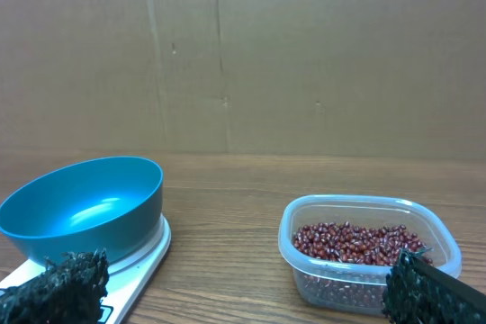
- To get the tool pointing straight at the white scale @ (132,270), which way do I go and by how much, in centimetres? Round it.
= left 13, then down 17
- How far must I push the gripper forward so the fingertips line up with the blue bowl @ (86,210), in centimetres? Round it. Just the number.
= 25
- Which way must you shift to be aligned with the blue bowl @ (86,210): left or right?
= left
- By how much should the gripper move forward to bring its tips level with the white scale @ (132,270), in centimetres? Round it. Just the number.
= 17
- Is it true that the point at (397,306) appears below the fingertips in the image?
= yes
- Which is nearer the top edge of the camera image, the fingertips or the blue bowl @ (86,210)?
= the blue bowl @ (86,210)
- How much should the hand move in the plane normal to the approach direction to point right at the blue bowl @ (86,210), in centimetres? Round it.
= left 22, then down 15
